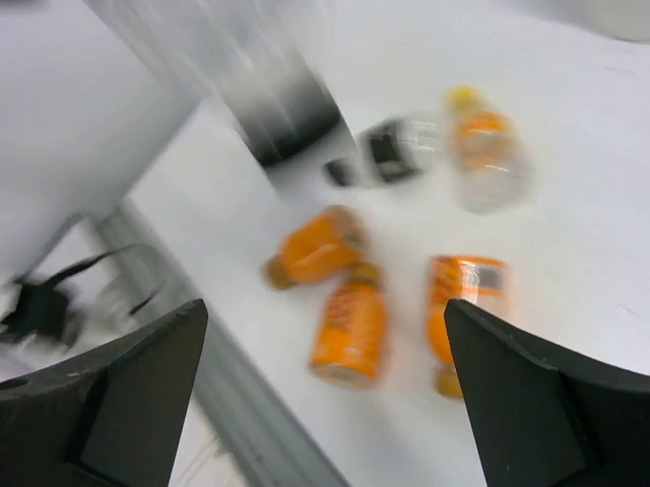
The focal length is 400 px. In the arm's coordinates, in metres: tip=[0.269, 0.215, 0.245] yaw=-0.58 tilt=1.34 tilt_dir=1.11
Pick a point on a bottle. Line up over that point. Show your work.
Bottle: pixel (348, 350)
Where the gripper would land: (453, 388)
Gap right in the picture: about -0.071 m
Gap up in the picture: about 0.028 m
Picture right, in the arm's axes = (cos(yaw), sin(yaw)) = (cos(-0.58), sin(-0.58)) = (0.836, -0.548)
Picture up, in the arm's axes = (-sin(yaw), cos(yaw)) = (0.548, 0.836)
Move = gap right * picture right + gap up * picture up = -0.071 * (0.836, -0.548) + 0.028 * (0.548, 0.836) = (-0.044, 0.062) m
Goal = tip + move = (0.269, 0.215) + (-0.044, 0.062) = (0.225, 0.277) m
Distance to move = sqrt((-0.044)^2 + 0.062^2) = 0.076 m
Lined up before moving (within 0.02 m)? 0.076 >= 0.02, so no
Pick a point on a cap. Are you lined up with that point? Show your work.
Cap: pixel (276, 276)
Where the gripper would land: (453, 388)
Gap right in the picture: about -0.170 m
Gap up in the picture: about 0.126 m
Picture right, in the arm's axes = (cos(yaw), sin(yaw)) = (cos(-0.58), sin(-0.58)) = (0.836, -0.548)
Picture up, in the arm's axes = (-sin(yaw), cos(yaw)) = (0.548, 0.836)
Move = gap right * picture right + gap up * picture up = -0.170 * (0.836, -0.548) + 0.126 * (0.548, 0.836) = (-0.073, 0.198) m
Goal = tip + move = (0.269, 0.215) + (-0.073, 0.198) = (0.196, 0.413) m
Distance to move = sqrt((-0.073)^2 + 0.198^2) = 0.211 m
Lined up (within 0.02 m)? 0.211 >= 0.02, so no
